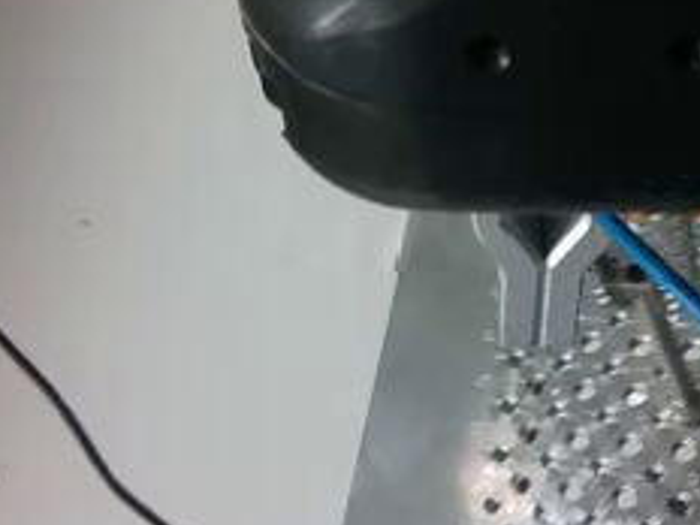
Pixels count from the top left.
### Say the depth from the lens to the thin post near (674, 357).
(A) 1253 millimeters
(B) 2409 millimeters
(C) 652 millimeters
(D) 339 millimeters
D

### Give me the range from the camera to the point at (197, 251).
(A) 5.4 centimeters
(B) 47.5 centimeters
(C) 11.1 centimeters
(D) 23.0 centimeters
B

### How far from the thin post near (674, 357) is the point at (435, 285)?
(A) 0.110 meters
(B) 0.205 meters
A

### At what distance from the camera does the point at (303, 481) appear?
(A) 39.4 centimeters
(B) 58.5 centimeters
A

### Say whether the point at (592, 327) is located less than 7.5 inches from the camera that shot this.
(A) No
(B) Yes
A

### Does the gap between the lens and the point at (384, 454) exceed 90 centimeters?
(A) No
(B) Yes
A

